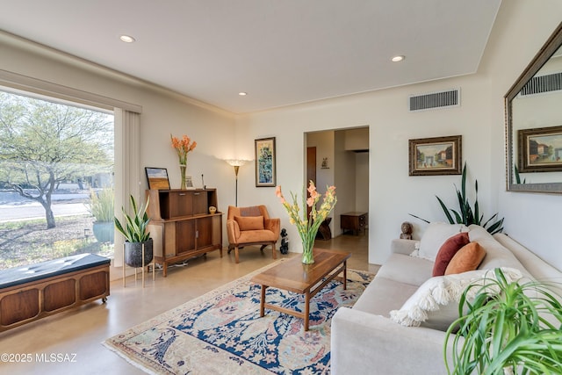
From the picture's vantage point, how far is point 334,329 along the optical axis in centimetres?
131

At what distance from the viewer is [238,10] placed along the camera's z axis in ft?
6.66

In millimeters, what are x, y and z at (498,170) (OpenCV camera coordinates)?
(2428, -186, 2889)

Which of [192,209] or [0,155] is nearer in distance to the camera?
[0,155]

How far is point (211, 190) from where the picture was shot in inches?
175

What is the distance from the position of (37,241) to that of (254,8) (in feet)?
11.0

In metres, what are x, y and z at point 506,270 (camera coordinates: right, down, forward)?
(1.04, 0.39, 1.20)

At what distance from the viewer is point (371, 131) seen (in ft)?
13.5

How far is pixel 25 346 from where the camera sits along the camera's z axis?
2.02 meters

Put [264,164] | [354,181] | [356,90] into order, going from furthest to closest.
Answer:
[354,181] → [264,164] → [356,90]

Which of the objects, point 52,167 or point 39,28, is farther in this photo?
point 52,167

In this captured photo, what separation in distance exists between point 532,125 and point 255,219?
3.71 meters

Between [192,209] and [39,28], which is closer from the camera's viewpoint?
[39,28]

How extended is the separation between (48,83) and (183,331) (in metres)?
2.94

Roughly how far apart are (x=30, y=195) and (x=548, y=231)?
15.0 ft

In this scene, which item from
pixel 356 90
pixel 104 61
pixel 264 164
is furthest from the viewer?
pixel 264 164

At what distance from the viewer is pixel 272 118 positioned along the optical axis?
16.5ft

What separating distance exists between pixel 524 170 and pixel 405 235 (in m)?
1.92

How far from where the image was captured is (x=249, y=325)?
2.29 metres

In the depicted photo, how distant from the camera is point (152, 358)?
6.06ft

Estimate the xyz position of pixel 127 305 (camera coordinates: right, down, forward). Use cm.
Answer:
(-160, 123, 270)

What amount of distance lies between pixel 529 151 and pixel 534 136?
127 millimetres

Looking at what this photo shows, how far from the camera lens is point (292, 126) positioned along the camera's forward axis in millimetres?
4836
